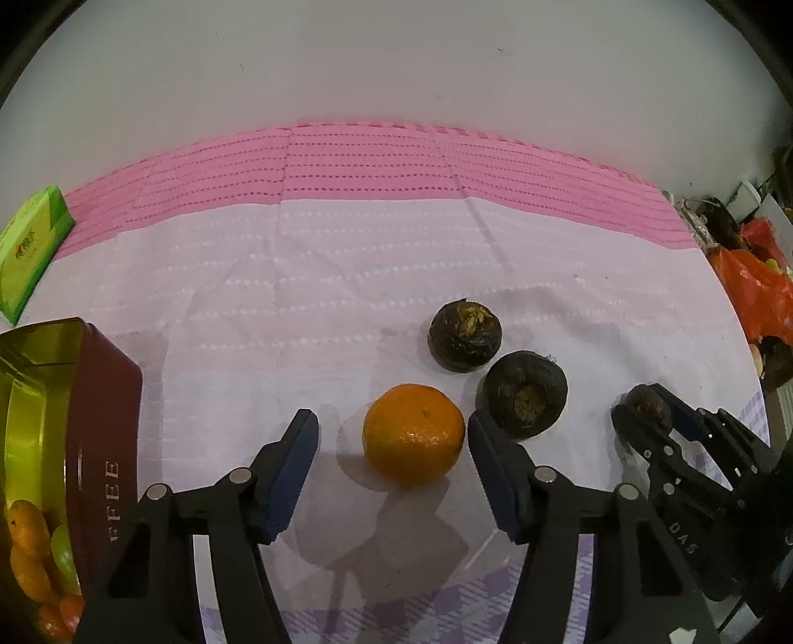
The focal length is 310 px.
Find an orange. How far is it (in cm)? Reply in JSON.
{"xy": [414, 430], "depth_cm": 10.2}
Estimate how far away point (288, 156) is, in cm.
23.0
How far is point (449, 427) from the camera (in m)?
0.107
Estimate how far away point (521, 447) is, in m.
0.084
